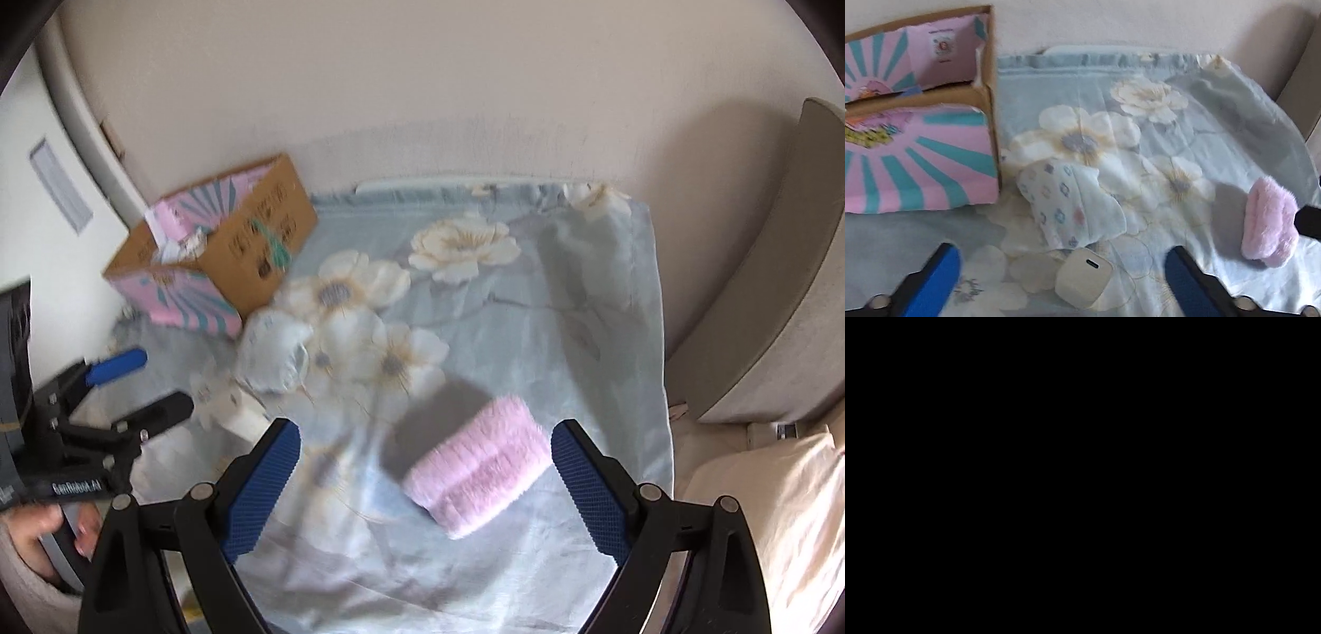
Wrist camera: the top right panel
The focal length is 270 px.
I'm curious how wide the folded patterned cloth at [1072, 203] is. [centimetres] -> I'd say 5.3 centimetres.
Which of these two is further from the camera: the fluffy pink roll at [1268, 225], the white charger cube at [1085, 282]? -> The fluffy pink roll sits farther back.
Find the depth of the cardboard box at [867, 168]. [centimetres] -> It's about 16.3 centimetres away.
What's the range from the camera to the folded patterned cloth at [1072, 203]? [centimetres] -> It's roughly 18.5 centimetres from the lens.
